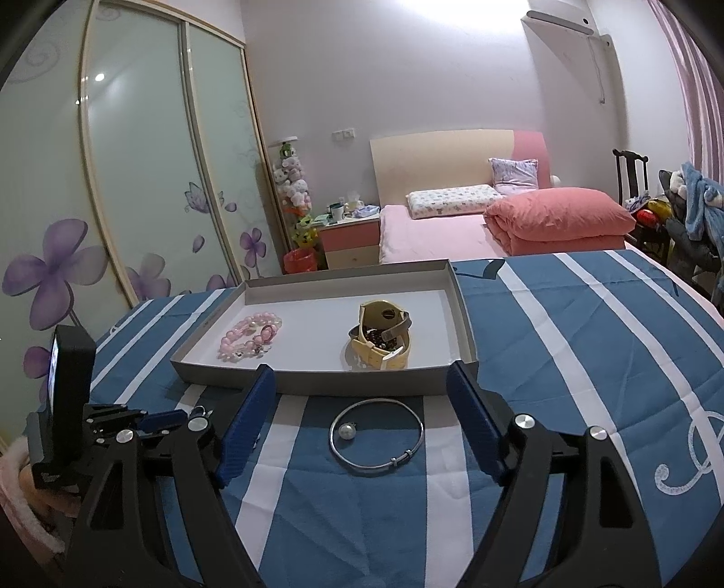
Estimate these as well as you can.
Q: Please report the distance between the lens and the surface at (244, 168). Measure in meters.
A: Roughly 1.76m from the viewpoint.
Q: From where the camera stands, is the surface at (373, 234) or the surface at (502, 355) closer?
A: That's the surface at (502, 355).
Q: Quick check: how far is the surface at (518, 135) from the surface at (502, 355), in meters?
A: I'd say 2.27m.
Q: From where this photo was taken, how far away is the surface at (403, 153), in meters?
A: 1.92m.
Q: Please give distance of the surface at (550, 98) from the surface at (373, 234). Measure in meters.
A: Around 2.02m.
